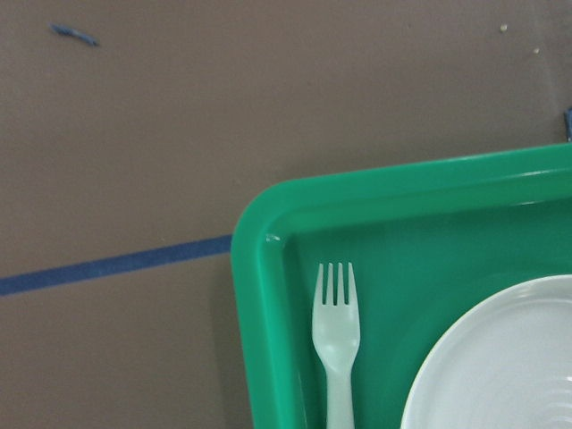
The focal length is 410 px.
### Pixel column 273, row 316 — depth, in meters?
Depth: 0.208 m.

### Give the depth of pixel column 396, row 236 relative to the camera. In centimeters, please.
Its depth is about 22.7 cm.

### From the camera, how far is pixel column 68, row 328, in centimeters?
Roughly 23.1 cm from the viewpoint.

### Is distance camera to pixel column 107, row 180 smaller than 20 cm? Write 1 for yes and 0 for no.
0

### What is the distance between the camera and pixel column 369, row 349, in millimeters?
About 223 mm from the camera.

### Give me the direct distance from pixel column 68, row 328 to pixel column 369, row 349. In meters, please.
It comes to 0.167 m.

